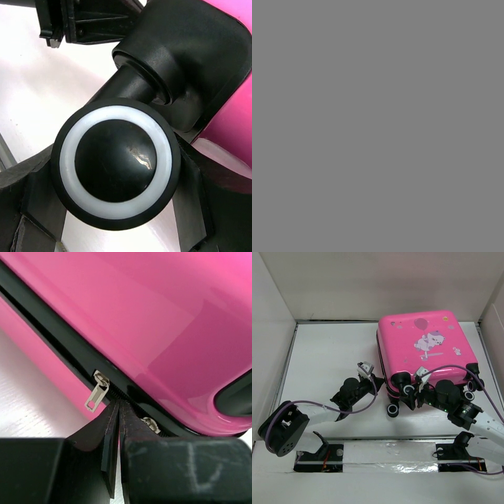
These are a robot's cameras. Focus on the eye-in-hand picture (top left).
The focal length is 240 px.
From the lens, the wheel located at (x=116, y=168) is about 9.2cm away.
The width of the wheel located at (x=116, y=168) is 5.2cm.
